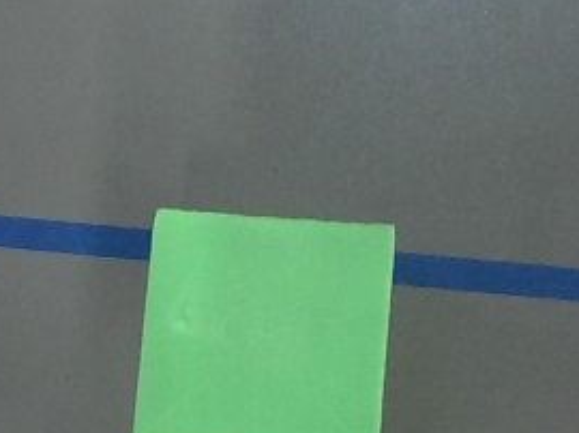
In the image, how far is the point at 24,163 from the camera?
295mm

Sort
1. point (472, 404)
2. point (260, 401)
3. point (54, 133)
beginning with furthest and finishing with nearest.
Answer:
point (54, 133)
point (472, 404)
point (260, 401)

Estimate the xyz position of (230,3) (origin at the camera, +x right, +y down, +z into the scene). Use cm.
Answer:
(-1.7, -6.2, 29.9)

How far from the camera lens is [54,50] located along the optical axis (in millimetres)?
300

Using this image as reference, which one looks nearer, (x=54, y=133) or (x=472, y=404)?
(x=472, y=404)

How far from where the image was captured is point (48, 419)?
0.925ft

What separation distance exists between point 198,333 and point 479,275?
0.313 feet

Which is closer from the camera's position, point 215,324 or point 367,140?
point 215,324

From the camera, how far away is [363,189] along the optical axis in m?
0.287

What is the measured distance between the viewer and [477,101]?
28.9cm

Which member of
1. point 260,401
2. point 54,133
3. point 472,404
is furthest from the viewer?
point 54,133

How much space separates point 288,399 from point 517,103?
120 millimetres

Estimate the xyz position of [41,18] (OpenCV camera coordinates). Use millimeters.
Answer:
(-74, -59, 302)

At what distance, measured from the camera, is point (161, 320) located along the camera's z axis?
22.3 cm

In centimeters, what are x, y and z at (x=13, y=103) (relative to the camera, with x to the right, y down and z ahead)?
(-8.2, -3.3, 29.8)

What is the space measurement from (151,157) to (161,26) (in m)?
0.039

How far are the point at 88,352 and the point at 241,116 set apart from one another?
0.082 metres

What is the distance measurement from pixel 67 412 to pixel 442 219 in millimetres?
122

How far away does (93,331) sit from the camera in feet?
0.936

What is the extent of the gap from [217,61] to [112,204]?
0.171 feet

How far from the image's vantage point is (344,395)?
0.715ft

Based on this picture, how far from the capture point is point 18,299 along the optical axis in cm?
28.8
